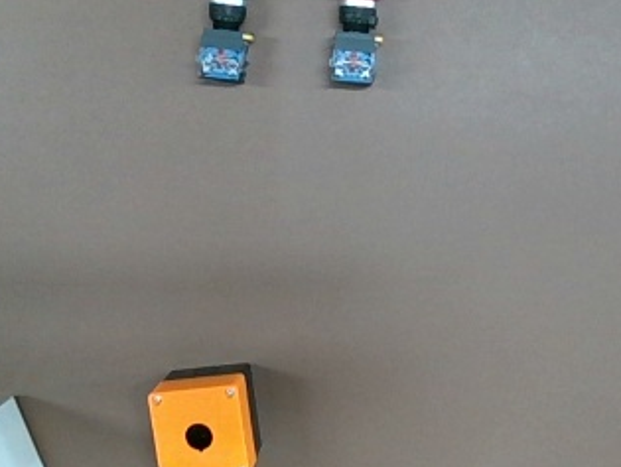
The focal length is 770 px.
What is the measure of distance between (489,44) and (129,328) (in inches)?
15.23

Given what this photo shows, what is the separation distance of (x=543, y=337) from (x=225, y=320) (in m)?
0.270

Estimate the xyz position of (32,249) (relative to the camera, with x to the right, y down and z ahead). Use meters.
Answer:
(-0.237, 0.013, 0.667)

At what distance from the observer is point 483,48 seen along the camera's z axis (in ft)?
2.010

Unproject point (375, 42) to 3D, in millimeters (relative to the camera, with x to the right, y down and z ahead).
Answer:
(52, -151, 597)

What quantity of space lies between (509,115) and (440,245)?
0.122 m

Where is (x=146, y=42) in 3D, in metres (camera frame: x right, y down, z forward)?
(-0.134, -0.158, 0.637)

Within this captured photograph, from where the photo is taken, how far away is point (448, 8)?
61.1 centimetres

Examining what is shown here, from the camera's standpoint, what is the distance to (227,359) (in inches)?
26.15

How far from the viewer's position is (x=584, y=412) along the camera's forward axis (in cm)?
64.1

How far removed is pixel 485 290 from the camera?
2.088 feet

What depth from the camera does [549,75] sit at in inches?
24.03

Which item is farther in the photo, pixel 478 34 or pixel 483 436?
pixel 483 436

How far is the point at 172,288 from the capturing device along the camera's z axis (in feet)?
2.167

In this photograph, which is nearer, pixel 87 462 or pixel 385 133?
pixel 385 133

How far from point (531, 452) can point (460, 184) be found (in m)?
0.240

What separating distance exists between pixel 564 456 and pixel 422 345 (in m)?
0.157

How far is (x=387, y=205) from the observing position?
63.5cm

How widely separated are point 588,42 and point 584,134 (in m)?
0.075

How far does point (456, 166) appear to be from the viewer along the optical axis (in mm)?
626

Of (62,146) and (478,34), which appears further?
(62,146)
